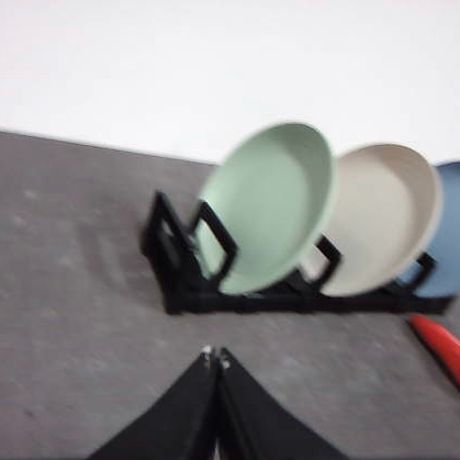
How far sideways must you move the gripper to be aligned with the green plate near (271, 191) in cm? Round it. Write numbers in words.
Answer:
right six centimetres
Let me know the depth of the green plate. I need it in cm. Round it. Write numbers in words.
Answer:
fifty-six centimetres
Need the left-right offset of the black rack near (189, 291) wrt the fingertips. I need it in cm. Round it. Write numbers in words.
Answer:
left three centimetres
